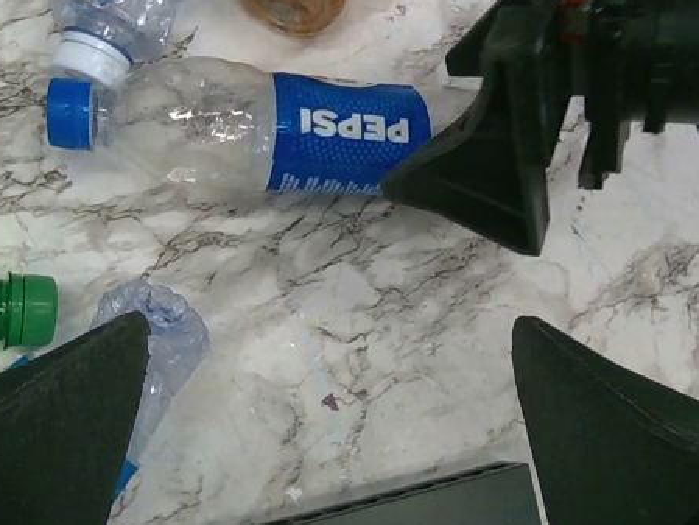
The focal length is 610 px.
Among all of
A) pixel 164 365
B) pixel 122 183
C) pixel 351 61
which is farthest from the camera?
pixel 351 61

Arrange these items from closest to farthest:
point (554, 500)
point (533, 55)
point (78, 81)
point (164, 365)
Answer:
point (554, 500) < point (533, 55) < point (164, 365) < point (78, 81)

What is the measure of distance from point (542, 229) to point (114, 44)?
20.7 cm

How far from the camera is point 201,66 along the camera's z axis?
0.274 m

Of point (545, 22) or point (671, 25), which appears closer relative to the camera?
point (545, 22)

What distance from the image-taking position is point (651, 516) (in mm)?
80

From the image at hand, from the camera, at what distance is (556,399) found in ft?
0.381

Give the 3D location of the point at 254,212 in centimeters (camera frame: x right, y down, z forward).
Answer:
(-4.9, -2.6, 31.6)

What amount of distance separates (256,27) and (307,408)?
211 millimetres

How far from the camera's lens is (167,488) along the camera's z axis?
10.72 inches

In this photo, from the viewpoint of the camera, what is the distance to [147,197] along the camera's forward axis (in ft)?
0.982

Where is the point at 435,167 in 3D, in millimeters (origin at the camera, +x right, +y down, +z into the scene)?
(35, -39, 250)

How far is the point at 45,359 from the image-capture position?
4.41 inches

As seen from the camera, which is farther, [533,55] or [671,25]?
[671,25]

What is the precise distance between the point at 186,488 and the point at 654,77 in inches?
9.91

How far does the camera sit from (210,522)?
0.275m

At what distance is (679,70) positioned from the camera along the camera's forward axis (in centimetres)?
20.0

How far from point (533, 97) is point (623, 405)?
12.0cm

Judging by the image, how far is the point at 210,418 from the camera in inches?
11.23

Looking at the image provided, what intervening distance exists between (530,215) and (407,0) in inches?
8.50

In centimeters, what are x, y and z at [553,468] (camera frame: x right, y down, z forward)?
(4.0, 4.0, 11.9)

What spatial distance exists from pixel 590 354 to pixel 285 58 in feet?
0.906

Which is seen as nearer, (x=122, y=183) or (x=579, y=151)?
(x=122, y=183)
